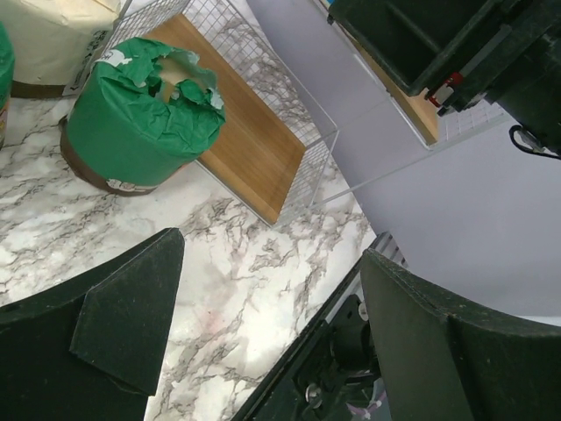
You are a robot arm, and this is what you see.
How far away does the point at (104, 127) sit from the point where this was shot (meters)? 0.284 meters
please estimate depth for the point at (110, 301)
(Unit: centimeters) 8.7 centimeters
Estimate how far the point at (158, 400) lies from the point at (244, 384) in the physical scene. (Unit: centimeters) 10.2 centimeters
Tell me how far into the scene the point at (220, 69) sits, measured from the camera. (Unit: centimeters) 52.6 centimeters
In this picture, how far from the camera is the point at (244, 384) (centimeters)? 39.2 centimeters
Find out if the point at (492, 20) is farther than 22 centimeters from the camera no
